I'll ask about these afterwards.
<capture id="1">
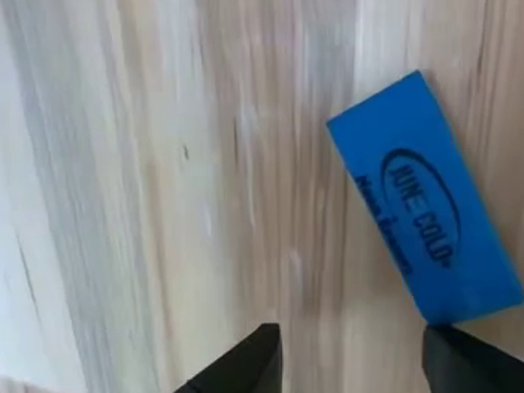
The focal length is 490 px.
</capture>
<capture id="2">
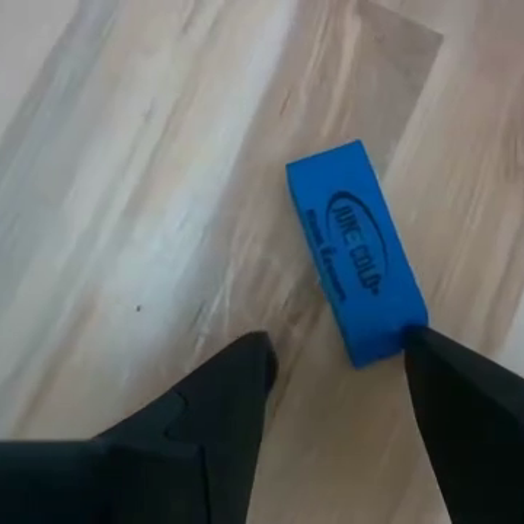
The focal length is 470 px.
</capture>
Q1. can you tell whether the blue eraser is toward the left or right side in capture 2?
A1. right

